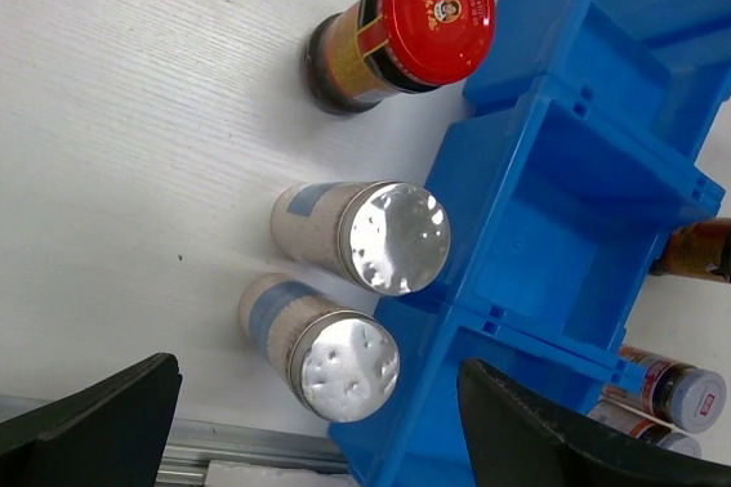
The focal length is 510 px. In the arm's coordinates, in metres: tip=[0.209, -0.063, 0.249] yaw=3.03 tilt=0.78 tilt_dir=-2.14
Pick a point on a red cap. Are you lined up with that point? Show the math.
Red cap: pixel (441, 35)
Spot straight below the gripper: (194, 273)
Offset right in the picture ≈ 0.104 m
Offset up in the picture ≈ 0.130 m
Picture right, in the arm's axes = (cos(yaw), sin(yaw)) = (cos(3.03), sin(3.03)) = (-0.994, 0.111)
Picture up, in the arm's axes = (-sin(yaw), cos(yaw)) = (-0.111, -0.994)
Move = offset right · picture right + offset up · picture up = 0.104 · (-0.994, 0.111) + 0.130 · (-0.111, -0.994) = (-0.118, -0.118) m
Target = tip + move = (0.209, -0.063) + (-0.118, -0.118) = (0.091, -0.181) m
Distance to move = √((-0.118)² + (-0.118)²) = 0.167 m
Lined up (within 0.02 m)? 0.167 ≥ 0.02, so no
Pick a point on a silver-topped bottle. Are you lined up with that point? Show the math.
Silver-topped bottle: pixel (382, 235)
Spot straight below the gripper: (194, 273)
Offset right in the picture ≈ 0.070 m
Offset up in the picture ≈ 0.033 m
Picture right, in the arm's axes = (cos(yaw), sin(yaw)) = (cos(3.03), sin(3.03)) = (-0.994, 0.111)
Picture up, in the arm's axes = (-sin(yaw), cos(yaw)) = (-0.111, -0.994)
Move = offset right · picture right + offset up · picture up = 0.070 · (-0.994, 0.111) + 0.033 · (-0.111, -0.994) = (-0.073, -0.025) m
Target = tip + move = (0.209, -0.063) + (-0.073, -0.025) = (0.136, -0.088) m
Distance to move = √((-0.073)² + (-0.025)²) = 0.077 m
Lined up (within 0.02 m)? 0.077 ≥ 0.02, so no
